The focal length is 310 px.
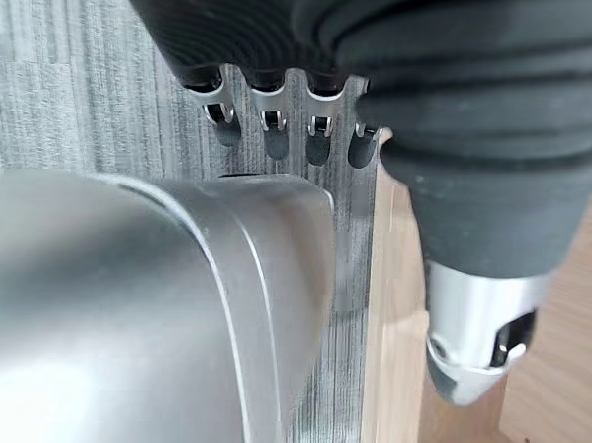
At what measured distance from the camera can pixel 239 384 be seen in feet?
0.31

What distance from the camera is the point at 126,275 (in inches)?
3.34

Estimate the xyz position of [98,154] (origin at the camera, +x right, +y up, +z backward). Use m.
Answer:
(-0.332, 0.113, -0.527)

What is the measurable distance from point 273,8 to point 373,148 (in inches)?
4.52

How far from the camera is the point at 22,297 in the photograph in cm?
7.0

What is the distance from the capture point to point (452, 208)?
0.06m

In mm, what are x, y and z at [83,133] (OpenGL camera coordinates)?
(-350, 144, -517)

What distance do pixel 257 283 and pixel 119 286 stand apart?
0.05 m

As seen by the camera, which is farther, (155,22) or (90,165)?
(90,165)

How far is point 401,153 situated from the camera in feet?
0.23

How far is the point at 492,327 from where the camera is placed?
0.07m

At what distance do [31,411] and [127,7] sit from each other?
0.63 m

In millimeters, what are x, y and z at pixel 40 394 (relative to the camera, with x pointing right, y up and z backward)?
(-53, -36, -62)

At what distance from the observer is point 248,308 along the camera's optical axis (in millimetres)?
109

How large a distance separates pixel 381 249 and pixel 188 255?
23.45 inches

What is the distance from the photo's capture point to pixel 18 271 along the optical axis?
0.07 metres

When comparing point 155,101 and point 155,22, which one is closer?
point 155,22

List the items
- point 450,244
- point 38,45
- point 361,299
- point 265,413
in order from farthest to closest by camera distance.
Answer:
point 361,299, point 38,45, point 265,413, point 450,244

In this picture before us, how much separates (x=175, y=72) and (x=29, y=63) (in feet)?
1.85

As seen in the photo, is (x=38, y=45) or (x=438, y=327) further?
(x=38, y=45)

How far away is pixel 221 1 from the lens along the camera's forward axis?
2.58 inches

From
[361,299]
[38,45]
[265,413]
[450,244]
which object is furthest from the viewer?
[361,299]
